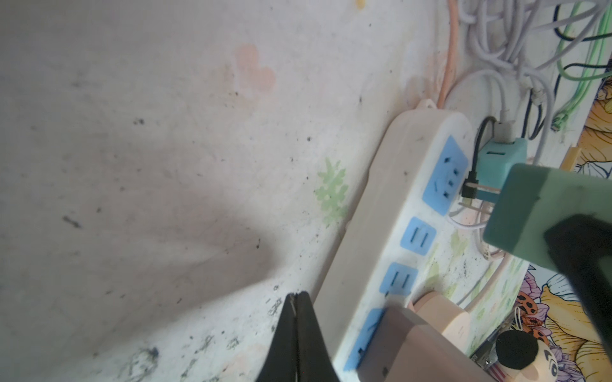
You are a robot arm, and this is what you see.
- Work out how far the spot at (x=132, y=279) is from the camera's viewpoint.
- I'd say 2.9 inches.
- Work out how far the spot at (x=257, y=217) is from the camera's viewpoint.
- I'd say 3.7 inches.
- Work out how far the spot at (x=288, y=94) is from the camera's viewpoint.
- I'd say 3.5 inches.
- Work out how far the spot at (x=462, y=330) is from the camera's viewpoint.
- I'd say 8.2 inches.
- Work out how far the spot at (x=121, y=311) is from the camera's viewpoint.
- I'd say 3.0 inches.
